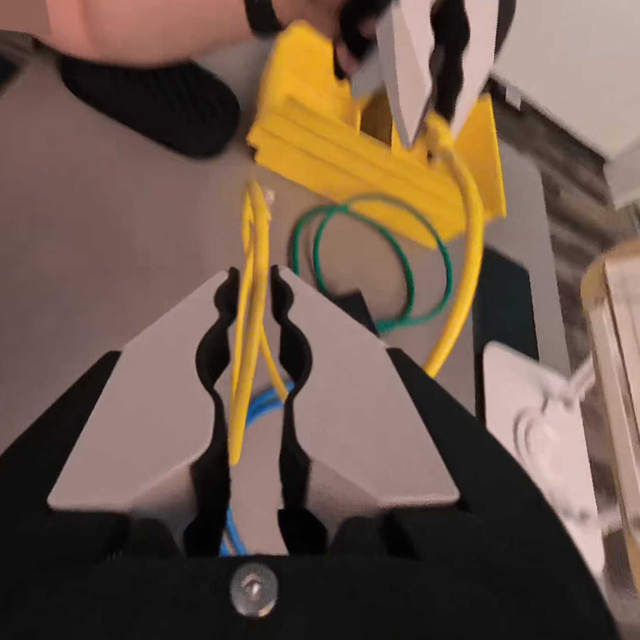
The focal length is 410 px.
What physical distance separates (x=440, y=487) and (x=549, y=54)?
11.120 ft

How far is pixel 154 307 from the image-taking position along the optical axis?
1.106ft

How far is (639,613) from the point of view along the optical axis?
163.2 centimetres

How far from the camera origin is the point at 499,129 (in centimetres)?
264.6

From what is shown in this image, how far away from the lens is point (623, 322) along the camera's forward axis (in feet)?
1.37

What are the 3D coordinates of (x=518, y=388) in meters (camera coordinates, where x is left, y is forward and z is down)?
(-0.237, 0.550, 0.084)

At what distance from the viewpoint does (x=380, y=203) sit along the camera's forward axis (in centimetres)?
50.1

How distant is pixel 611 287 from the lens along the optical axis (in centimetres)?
43.8

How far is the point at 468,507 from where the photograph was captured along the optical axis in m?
0.07

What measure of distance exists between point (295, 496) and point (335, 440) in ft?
0.04

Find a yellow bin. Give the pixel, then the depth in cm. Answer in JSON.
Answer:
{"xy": [326, 158], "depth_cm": 44.2}

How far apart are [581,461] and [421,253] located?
317 millimetres

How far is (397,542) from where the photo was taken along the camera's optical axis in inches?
2.54

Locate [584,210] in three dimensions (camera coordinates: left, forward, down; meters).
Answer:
(-1.616, 2.814, -0.699)
